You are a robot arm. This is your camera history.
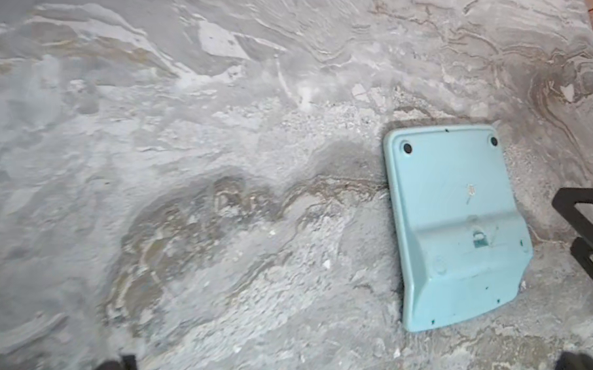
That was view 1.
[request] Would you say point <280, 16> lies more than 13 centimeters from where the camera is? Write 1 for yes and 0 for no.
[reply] 1
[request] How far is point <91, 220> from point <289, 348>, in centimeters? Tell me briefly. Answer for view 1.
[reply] Going straight from point <91, 220> to point <289, 348> covers 14.4 centimeters.
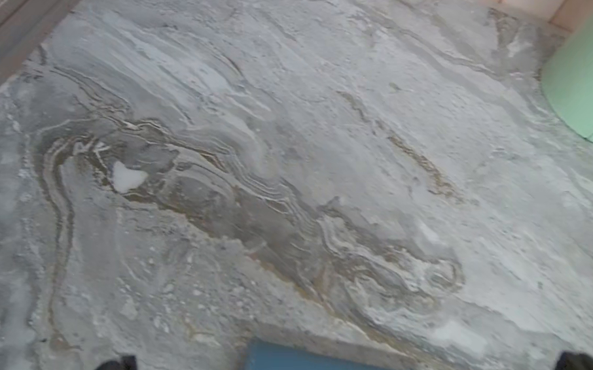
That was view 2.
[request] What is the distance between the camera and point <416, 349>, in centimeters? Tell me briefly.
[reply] From the viewpoint of this photo, point <416, 349> is 27.1 centimeters away.
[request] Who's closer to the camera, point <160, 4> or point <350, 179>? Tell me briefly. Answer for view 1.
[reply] Of the two, point <160, 4> and point <350, 179>, the one nearest the camera is point <160, 4>.
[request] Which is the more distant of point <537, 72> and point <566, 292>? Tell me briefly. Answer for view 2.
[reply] When point <537, 72> and point <566, 292> are compared by camera distance, the farther is point <537, 72>.
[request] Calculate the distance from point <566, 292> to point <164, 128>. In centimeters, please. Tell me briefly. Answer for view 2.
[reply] The actual distance between point <566, 292> and point <164, 128> is close to 29.6 centimeters.
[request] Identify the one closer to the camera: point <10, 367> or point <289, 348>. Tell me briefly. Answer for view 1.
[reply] Between point <289, 348> and point <10, 367>, the nearer to the camera turns out to be point <10, 367>.
